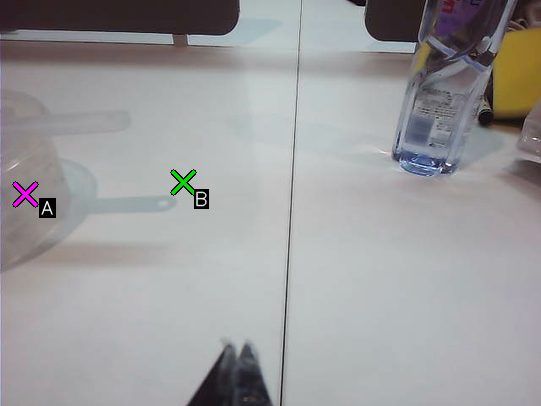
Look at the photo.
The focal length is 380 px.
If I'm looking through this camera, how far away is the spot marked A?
0.263 m
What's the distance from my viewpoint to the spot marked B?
0.351 m
